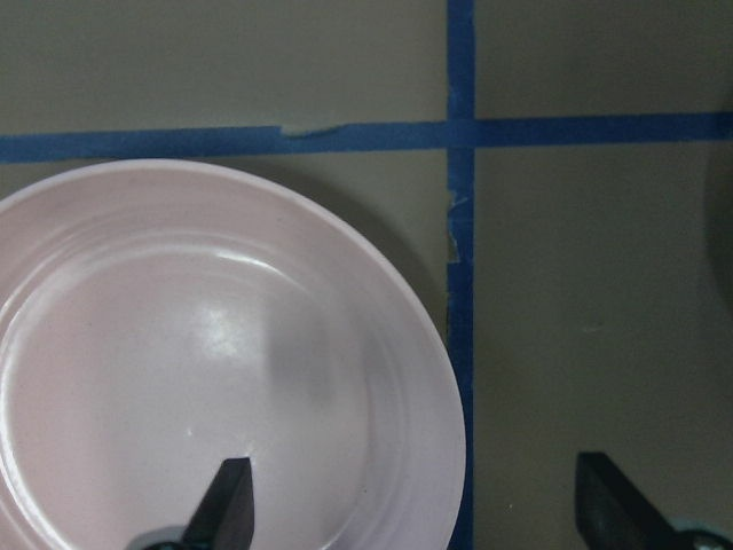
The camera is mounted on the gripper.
Give me the range from the camera to pixel (318, 269). Answer in centimeters. No need to be exact. Answer in JSON.

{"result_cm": 20}

Give the depth of pixel (215, 115) relative to the camera. Answer in centimeters. No need to be exact. Answer in JSON.

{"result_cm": 19}

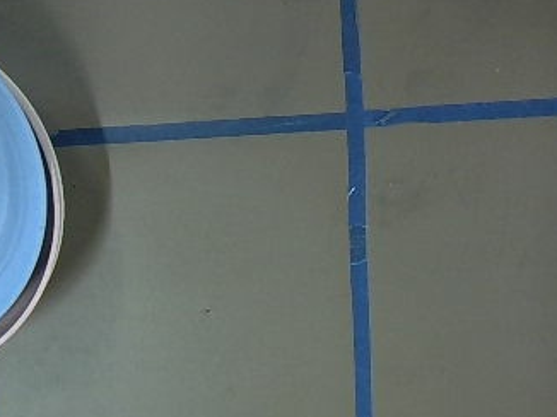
Give me the range from the camera to pixel (457, 105). Answer in centimeters. No need to be exact. Answer in JSON.

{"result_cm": 47}

Give the depth of pixel (127, 108) relative to the camera. Answer in centimeters. No need to be exact. Answer in JSON.

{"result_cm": 47}

